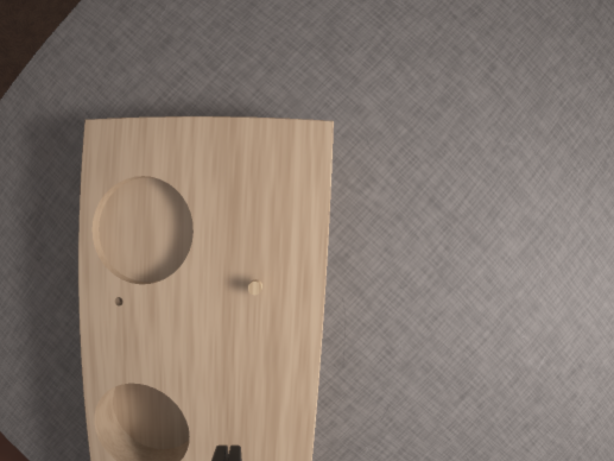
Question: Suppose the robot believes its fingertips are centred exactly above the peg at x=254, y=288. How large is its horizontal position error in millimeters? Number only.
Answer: 36

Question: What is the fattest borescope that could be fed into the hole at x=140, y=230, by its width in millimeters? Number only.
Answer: 51

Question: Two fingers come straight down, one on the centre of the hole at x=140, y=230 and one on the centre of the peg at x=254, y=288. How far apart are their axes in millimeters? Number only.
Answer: 60

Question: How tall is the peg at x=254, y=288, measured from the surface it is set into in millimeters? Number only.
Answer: 7

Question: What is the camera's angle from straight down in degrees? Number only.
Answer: 2

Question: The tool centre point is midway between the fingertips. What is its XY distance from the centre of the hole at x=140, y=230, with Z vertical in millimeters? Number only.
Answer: 82

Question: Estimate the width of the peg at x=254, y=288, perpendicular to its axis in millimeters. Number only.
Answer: 6

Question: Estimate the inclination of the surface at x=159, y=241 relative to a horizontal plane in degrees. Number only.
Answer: 0

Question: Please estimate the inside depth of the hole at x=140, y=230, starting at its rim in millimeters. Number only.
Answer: 8

